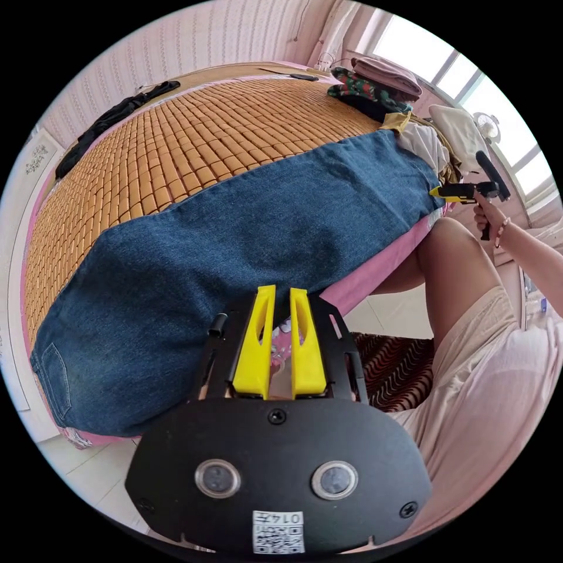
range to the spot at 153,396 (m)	0.12
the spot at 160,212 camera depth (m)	0.15
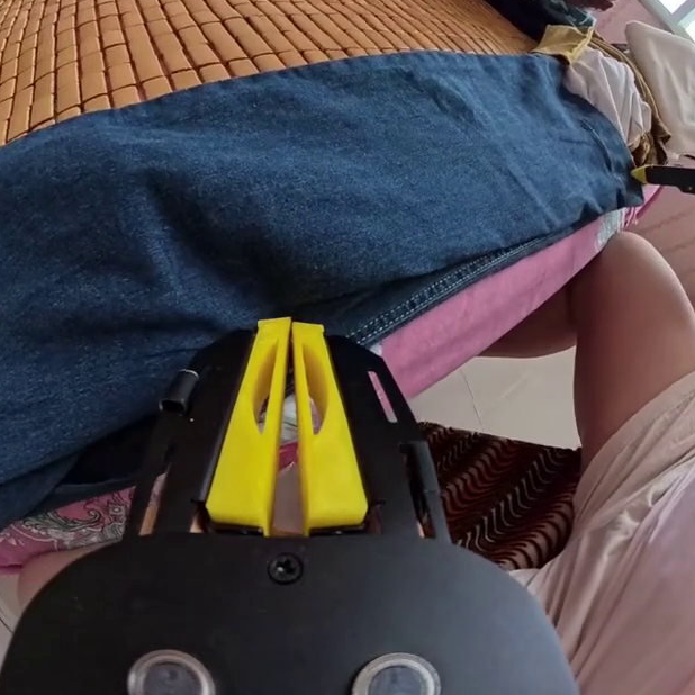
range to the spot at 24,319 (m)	0.11
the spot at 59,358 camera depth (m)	0.12
